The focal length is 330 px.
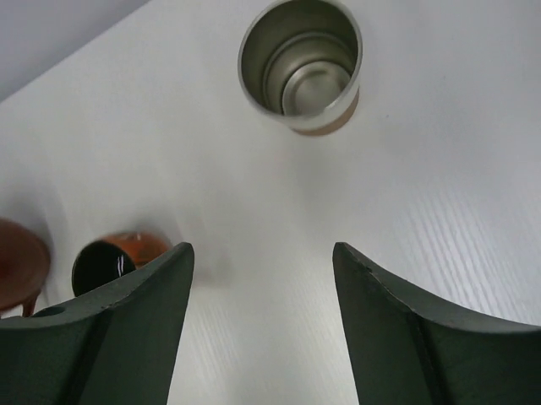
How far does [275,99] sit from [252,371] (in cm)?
23.7

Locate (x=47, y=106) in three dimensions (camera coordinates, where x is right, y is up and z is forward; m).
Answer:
(-0.254, 0.113, 0.374)

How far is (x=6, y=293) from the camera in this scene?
0.995 feet

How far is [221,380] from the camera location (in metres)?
0.304

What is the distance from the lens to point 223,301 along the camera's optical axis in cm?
30.5

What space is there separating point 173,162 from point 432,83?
237 millimetres

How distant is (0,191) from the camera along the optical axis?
39.4 centimetres

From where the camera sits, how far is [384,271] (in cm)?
11.0

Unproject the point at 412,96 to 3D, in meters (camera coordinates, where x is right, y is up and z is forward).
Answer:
(0.112, 0.086, 0.261)

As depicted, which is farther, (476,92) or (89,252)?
(89,252)

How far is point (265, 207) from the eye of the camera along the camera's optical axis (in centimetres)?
29.4

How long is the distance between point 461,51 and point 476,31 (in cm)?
1.7

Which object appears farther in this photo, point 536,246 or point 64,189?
point 64,189

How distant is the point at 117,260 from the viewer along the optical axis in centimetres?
31.0

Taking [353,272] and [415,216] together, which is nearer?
[353,272]

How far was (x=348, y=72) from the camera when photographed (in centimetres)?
26.3

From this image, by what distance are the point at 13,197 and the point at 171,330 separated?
1.269 feet

